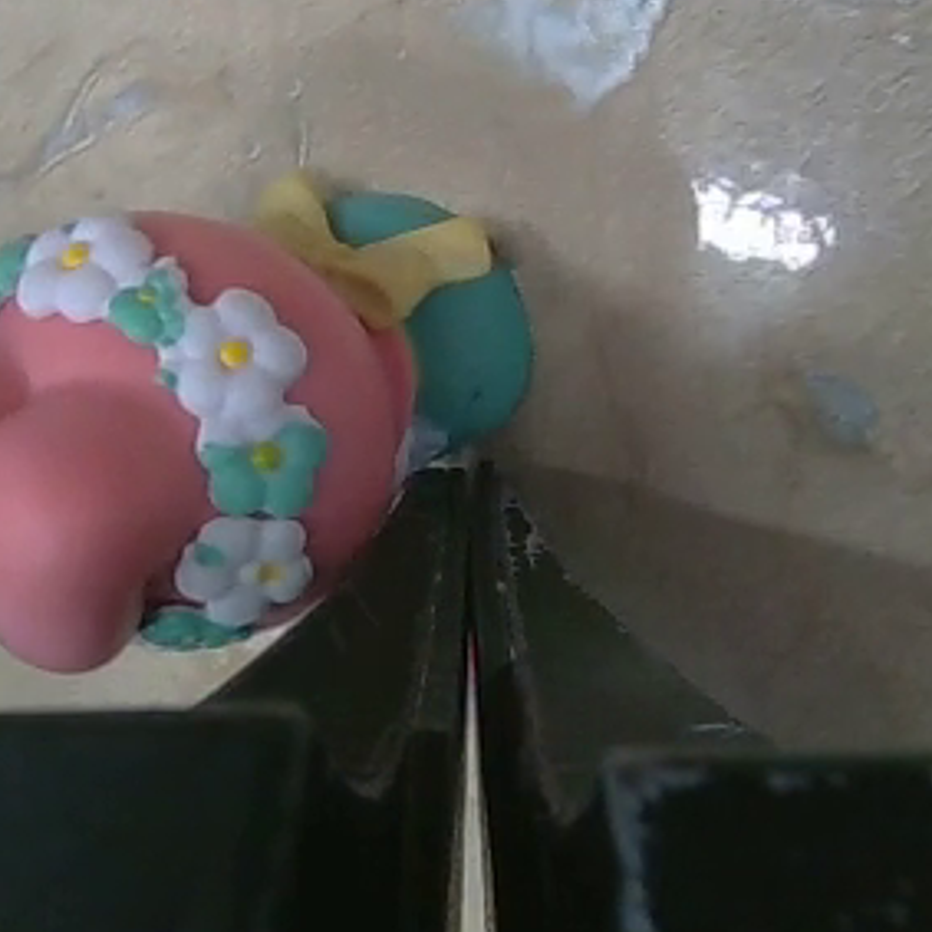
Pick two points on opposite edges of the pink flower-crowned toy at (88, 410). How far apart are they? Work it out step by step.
Actual size ≈ 3.4 cm
Edge pixels: (52, 232), (133, 632)
Size in the image = √((133 - 52)² + (632 - 232)²) = 408 px
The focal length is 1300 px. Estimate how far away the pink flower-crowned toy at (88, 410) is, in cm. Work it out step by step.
Distance from the camera = focal length · actual size / size in the image = 1300 · 3.4 / 408 = 10.8 cm
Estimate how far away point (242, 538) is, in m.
0.108
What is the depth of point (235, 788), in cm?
3.4
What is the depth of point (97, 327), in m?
0.107
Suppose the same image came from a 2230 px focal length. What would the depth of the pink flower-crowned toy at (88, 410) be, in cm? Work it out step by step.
Distance from the camera = focal length · actual size / size in the image = 2230 · 3.4 / 408 = 18.6 cm
